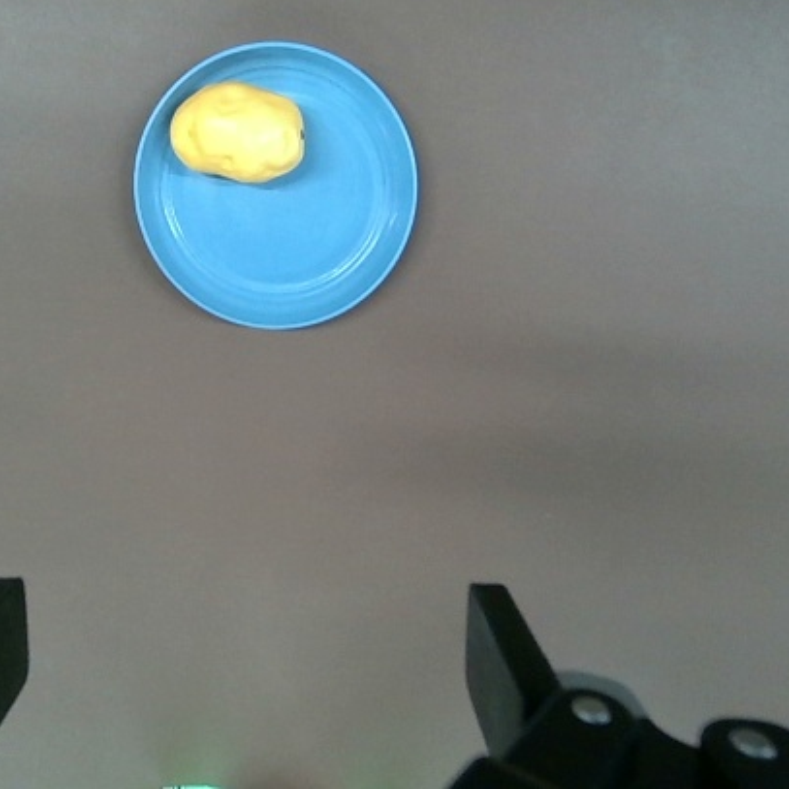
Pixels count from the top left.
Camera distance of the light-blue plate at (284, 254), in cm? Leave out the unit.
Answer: 55.7
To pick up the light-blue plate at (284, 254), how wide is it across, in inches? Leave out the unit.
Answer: 7.9
